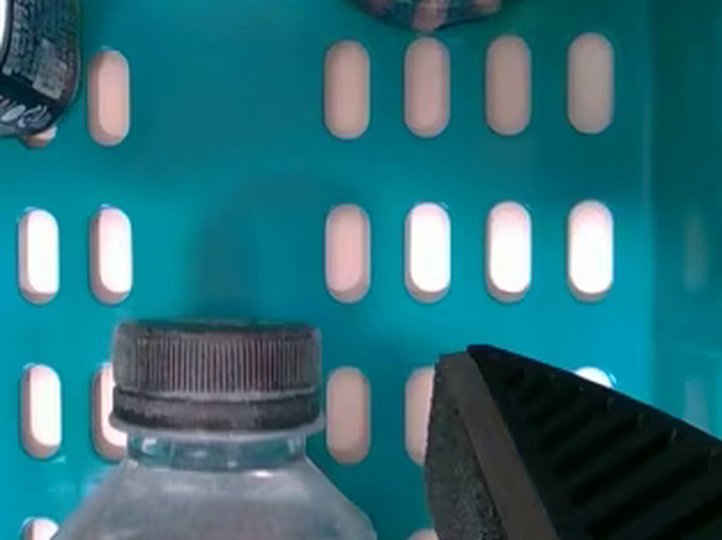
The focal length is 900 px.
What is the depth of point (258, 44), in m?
0.210
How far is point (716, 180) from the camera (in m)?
0.175
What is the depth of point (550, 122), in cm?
20.2
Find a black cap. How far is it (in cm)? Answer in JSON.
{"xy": [221, 378], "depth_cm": 15.7}
